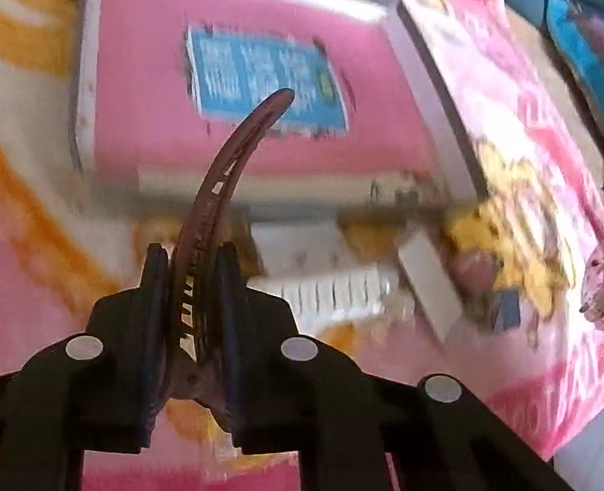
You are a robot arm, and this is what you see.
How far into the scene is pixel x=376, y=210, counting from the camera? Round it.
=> 30cm
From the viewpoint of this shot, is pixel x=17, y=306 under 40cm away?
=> Yep
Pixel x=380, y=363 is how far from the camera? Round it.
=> 29cm
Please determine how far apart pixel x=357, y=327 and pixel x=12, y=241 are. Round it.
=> 20cm
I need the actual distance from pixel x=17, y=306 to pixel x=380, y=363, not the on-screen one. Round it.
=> 21cm
